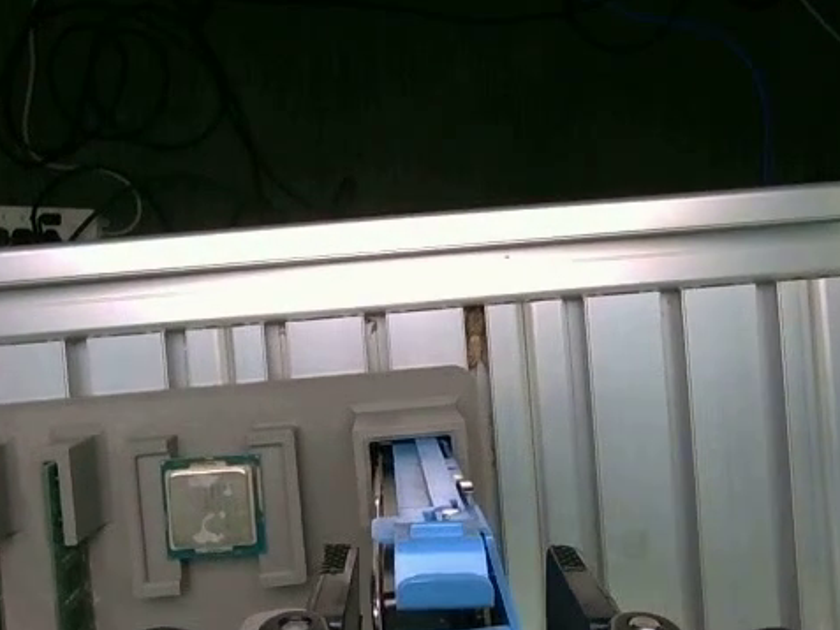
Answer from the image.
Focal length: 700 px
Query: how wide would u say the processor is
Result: 3.6 cm
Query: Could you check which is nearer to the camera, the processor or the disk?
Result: The disk
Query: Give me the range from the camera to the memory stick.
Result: 25.3 cm
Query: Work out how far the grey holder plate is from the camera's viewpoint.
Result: 26.8 cm
